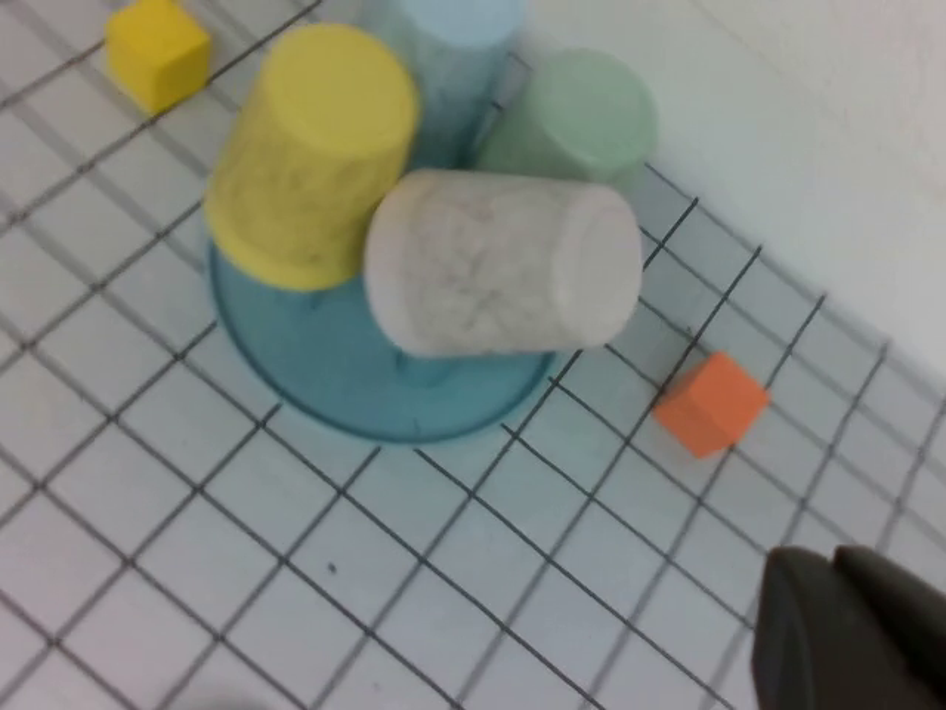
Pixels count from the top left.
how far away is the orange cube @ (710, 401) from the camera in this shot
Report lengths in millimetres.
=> 465 mm.
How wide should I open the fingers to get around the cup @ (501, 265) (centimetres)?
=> My estimate is 6.8 cm.
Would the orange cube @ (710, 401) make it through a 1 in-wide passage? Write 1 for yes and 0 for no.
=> 0
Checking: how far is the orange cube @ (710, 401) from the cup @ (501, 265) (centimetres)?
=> ~19.1 cm
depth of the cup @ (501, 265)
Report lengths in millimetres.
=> Around 322 mm.
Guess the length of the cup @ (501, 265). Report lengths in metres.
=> 0.108 m or so.
